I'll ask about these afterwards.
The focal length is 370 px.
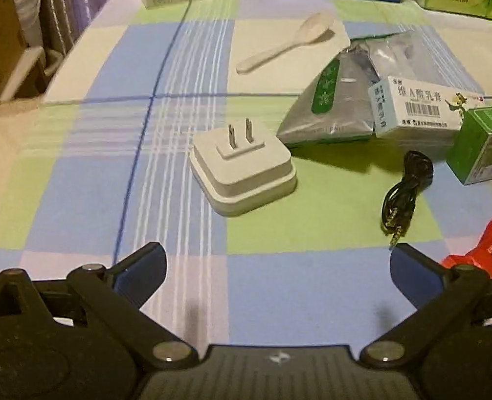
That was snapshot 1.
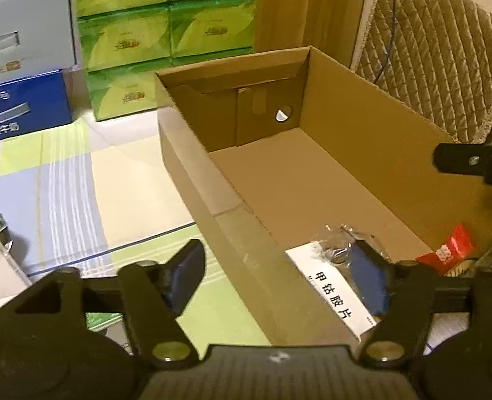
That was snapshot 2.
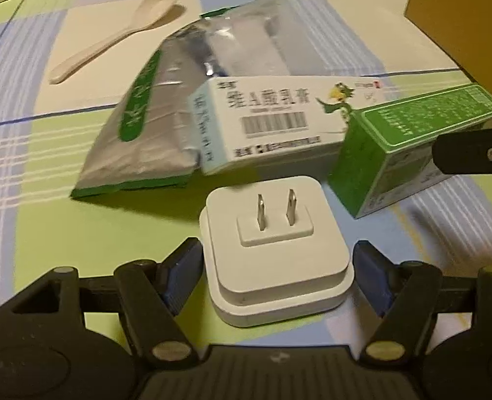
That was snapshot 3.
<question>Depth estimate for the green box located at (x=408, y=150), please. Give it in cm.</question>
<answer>15.8</answer>
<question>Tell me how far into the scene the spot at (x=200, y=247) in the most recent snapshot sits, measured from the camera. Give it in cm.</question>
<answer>14.3</answer>
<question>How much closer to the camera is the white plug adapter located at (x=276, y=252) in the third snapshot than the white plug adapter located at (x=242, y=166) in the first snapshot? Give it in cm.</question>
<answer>9.4</answer>
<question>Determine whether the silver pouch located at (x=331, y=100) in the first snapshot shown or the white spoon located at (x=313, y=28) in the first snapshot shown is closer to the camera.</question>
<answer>silver pouch</answer>
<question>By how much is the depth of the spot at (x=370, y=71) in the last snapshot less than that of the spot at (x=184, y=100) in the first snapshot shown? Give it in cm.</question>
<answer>4.4</answer>
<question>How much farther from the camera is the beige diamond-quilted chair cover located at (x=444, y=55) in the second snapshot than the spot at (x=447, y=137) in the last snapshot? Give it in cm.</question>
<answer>51.4</answer>
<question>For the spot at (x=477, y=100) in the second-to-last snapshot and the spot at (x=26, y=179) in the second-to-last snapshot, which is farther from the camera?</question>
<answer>spot at (x=477, y=100) in the second-to-last snapshot</answer>
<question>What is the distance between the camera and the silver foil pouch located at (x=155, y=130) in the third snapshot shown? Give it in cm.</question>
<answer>17.7</answer>
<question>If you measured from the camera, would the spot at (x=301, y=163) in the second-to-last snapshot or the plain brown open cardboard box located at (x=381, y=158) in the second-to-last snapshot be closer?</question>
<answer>plain brown open cardboard box located at (x=381, y=158) in the second-to-last snapshot</answer>
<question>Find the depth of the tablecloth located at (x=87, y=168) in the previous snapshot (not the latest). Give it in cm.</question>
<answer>43.7</answer>
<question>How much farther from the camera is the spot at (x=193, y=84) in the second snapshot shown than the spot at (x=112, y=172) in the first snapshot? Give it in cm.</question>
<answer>12.0</answer>
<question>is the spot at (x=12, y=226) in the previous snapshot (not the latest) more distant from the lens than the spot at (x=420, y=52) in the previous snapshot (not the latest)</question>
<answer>No.</answer>
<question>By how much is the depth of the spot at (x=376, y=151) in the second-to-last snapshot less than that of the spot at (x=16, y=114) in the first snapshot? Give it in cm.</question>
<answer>35.3</answer>
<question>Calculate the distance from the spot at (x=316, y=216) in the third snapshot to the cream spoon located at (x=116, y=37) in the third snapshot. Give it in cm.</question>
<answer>23.7</answer>
